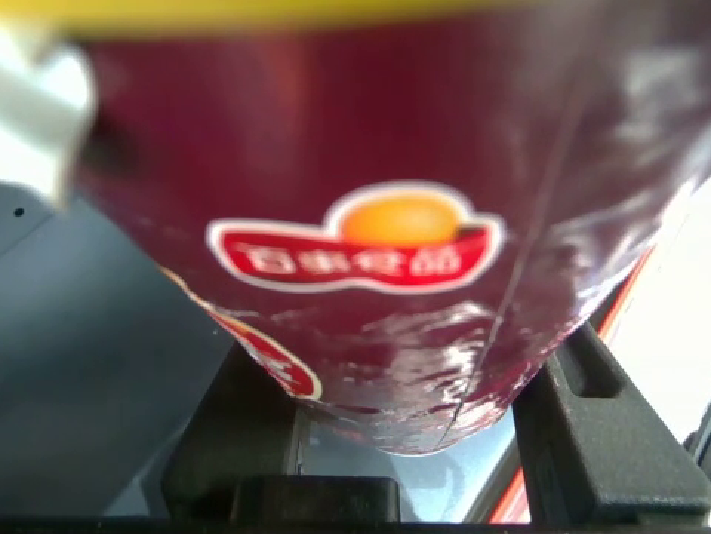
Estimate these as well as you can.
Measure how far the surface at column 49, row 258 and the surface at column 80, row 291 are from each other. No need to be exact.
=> approximately 3 cm
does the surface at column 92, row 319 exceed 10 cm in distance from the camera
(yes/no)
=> yes
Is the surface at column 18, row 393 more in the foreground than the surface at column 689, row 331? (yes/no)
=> yes
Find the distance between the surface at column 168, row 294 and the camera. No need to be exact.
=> approximately 26 cm
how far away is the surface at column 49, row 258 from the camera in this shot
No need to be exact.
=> approximately 27 cm
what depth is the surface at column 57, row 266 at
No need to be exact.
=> approximately 27 cm
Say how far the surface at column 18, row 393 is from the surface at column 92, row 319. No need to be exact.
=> approximately 5 cm
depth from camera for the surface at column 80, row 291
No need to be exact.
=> approximately 26 cm
